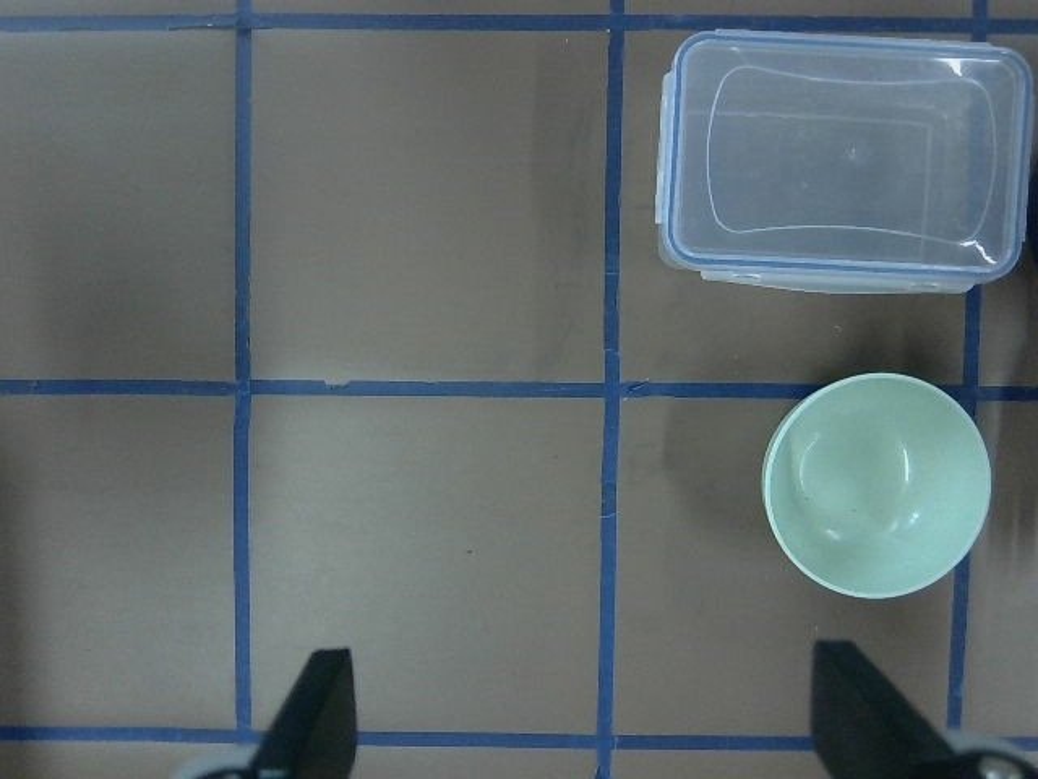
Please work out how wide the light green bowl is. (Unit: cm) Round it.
13
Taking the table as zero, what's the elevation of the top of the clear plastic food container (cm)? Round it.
8
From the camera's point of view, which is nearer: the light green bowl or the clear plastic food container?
clear plastic food container
